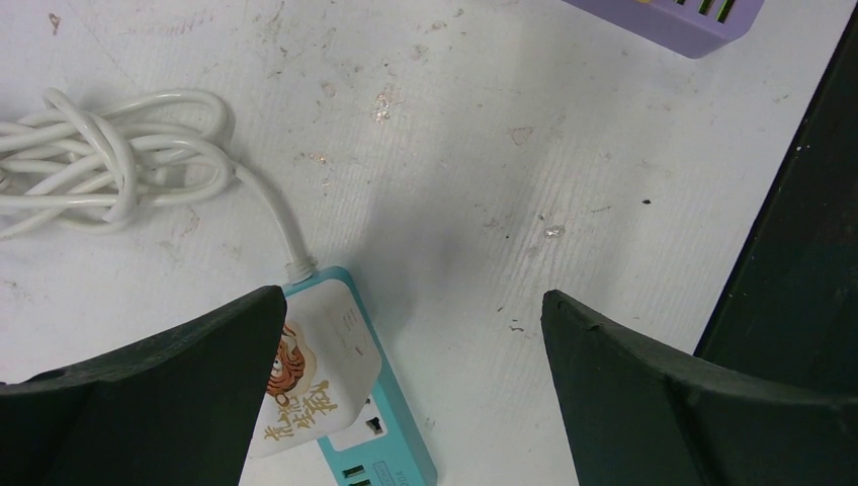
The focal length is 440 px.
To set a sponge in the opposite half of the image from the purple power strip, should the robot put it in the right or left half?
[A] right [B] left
B
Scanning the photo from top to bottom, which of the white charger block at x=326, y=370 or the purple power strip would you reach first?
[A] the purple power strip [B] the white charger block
A
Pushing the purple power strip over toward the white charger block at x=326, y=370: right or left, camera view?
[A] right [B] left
B
